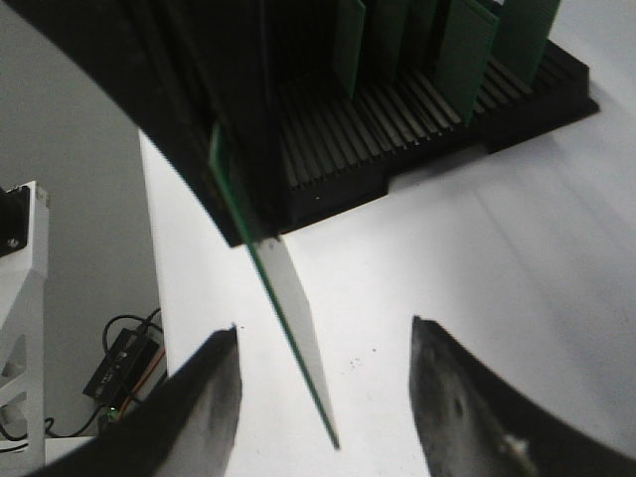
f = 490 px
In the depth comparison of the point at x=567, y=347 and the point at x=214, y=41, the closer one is the point at x=214, y=41.
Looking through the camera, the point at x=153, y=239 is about forty-two centimetres away.
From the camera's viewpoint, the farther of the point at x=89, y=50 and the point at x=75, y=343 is the point at x=75, y=343.
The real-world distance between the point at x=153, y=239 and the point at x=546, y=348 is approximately thirty-one centimetres.
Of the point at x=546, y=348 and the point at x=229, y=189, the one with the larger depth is the point at x=546, y=348.
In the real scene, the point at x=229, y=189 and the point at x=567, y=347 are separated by twenty-six centimetres, point to point.
